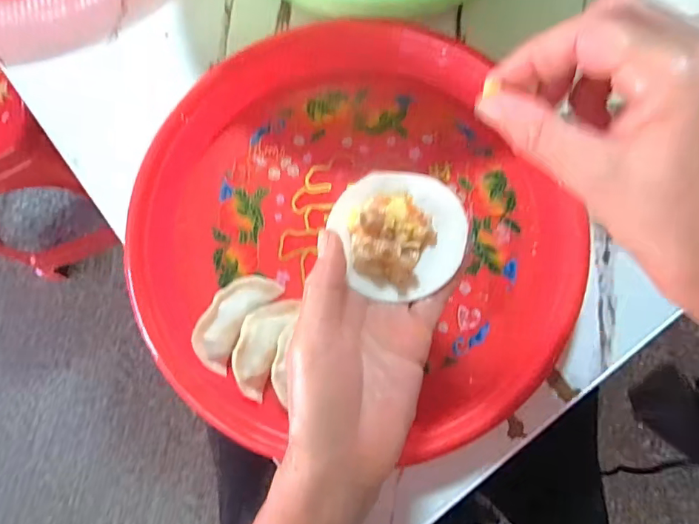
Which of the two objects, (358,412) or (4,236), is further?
(4,236)

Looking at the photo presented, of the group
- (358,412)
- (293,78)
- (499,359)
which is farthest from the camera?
(293,78)

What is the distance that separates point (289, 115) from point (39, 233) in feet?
3.07

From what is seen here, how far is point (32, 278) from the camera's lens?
1.06 meters

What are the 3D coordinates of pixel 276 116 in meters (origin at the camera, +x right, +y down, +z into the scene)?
(-0.058, -0.115, 0.385)

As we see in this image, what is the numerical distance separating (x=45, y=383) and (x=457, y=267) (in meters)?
1.05

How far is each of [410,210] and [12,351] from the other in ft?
3.59

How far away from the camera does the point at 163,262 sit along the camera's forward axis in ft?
1.16

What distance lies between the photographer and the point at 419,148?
0.38 meters

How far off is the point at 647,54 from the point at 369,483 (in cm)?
21.4

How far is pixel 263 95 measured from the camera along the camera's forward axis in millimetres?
382

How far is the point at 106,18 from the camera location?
0.41 m

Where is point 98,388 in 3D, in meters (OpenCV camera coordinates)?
(-0.522, 0.263, 1.013)

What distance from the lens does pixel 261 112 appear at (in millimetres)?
383

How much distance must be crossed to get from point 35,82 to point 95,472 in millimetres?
849

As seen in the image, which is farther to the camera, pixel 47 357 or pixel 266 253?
pixel 47 357

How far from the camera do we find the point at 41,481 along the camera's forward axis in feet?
3.19

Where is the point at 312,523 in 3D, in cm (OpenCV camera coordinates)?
(-1.8, 13.0, 24.1)

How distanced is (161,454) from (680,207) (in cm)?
102.9

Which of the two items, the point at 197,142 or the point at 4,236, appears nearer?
the point at 197,142

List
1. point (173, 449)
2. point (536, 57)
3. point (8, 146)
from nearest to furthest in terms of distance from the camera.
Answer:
point (536, 57) → point (8, 146) → point (173, 449)

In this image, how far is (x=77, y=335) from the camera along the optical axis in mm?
1031

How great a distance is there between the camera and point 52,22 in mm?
408
